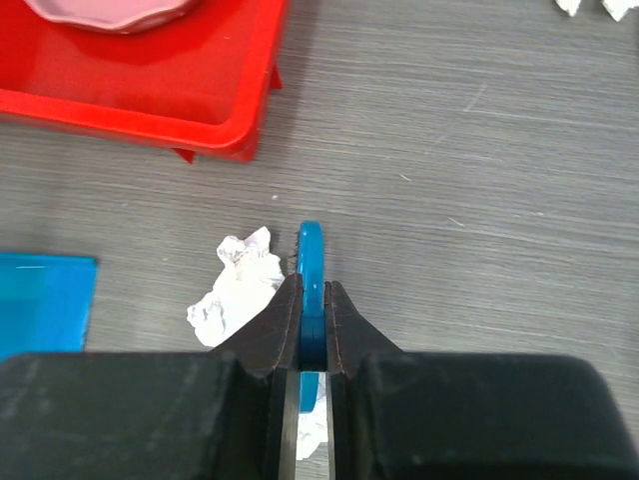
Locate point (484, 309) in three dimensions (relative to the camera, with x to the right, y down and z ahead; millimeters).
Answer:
(112, 48, 267)

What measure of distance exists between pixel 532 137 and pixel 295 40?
0.192 meters

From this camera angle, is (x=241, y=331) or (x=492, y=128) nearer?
(x=241, y=331)

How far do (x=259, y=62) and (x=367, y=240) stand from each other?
135mm

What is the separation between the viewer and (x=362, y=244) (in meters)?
0.277

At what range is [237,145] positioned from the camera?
21.3 centimetres

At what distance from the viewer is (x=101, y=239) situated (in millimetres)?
288

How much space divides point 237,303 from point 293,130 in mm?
132

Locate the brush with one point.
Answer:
[311,251]

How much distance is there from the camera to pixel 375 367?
0.040m

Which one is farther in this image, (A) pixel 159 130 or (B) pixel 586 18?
(B) pixel 586 18

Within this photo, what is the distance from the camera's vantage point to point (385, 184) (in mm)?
282

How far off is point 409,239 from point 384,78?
12.3 cm

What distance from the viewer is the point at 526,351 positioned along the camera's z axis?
0.262 metres

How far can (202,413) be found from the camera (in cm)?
3.5

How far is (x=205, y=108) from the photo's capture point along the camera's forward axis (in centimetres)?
29.5

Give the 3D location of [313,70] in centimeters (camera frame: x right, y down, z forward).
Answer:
(-0.6, -12.9, 29.7)
